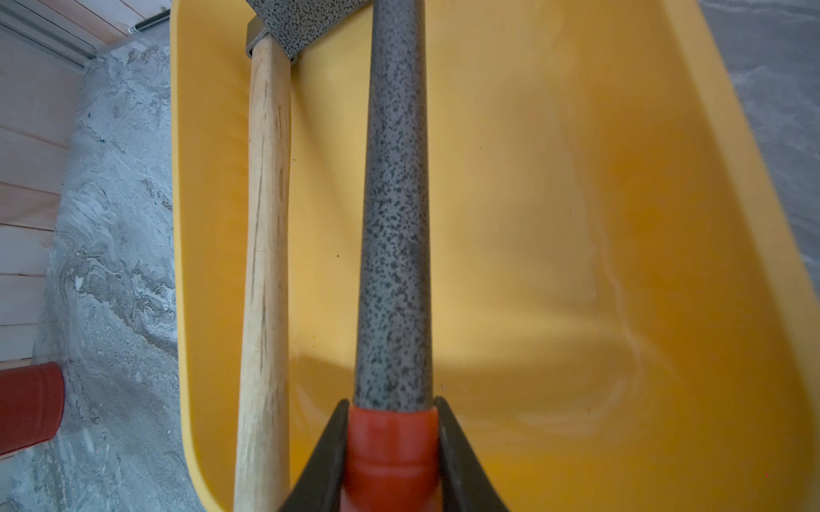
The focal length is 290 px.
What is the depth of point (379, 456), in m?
0.064
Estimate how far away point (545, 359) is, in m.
0.147
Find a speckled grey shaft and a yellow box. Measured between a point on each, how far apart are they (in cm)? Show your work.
Speckled grey shaft: at (394, 349), depth: about 7.1 cm
Yellow box: at (628, 312), depth: about 13.1 cm
Gap in the image plane: about 10.8 cm
Depth gap = 13.1 - 7.1 = 6.0 cm
Straight-line distance = sqrt(gap in the image plane^2 + depth gap^2) = sqrt(10.8^2 + 6.0^2) = 12.4 cm
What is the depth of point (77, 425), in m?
0.337
